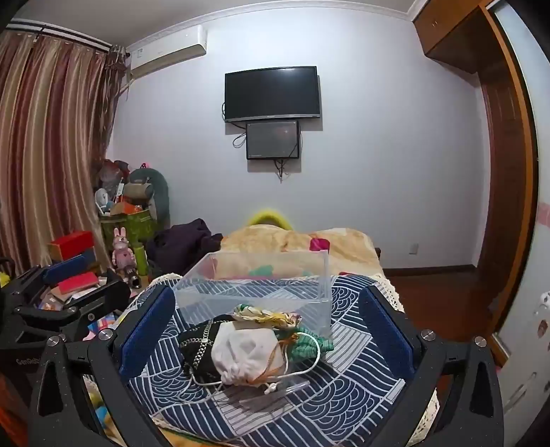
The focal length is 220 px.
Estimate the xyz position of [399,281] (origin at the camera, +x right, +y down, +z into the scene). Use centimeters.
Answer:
(109.4, 49.7, 164.5)

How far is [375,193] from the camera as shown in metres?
1.596

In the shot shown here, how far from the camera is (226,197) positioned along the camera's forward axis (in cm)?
176.6

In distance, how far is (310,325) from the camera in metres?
0.290

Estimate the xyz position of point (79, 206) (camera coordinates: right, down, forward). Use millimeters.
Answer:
(-1630, -157, 1292)

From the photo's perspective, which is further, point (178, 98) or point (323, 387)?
point (178, 98)

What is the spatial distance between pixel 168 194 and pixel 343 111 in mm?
1648

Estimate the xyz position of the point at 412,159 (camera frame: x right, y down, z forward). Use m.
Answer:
(1.127, -0.526, 1.477)

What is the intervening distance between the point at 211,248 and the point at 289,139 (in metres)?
1.018

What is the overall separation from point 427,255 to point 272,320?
2008 millimetres

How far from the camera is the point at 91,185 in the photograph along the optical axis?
142.6 centimetres

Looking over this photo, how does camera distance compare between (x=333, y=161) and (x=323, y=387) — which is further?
(x=333, y=161)

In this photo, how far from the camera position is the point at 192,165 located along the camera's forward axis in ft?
5.679

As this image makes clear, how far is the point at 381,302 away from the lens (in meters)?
0.098

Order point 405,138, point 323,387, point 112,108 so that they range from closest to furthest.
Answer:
point 323,387
point 405,138
point 112,108

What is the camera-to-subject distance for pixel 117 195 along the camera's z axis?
152.6 centimetres

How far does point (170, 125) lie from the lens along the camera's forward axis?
1664mm

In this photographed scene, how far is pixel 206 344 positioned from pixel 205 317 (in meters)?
0.092

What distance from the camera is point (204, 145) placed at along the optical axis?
1677 mm

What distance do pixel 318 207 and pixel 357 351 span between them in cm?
148.7

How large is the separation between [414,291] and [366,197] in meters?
0.876

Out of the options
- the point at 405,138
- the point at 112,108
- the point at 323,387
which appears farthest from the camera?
the point at 112,108

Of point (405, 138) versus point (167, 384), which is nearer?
point (167, 384)
